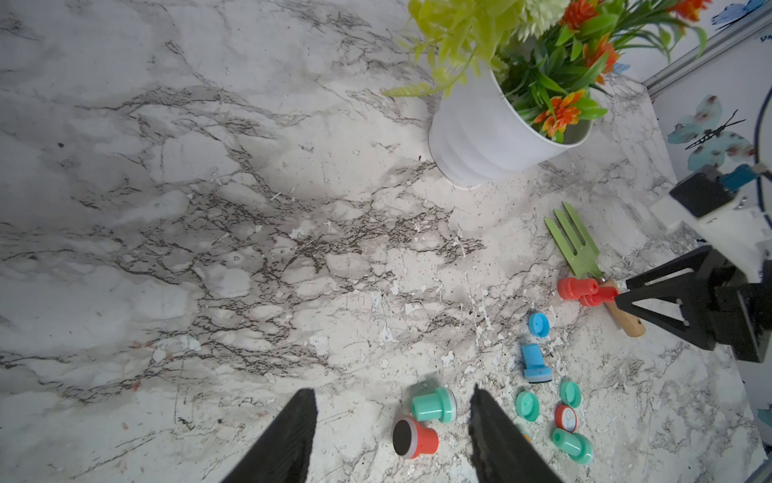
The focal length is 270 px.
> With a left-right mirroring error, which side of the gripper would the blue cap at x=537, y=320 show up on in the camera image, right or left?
Left.
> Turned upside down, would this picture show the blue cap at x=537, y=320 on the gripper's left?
Yes.
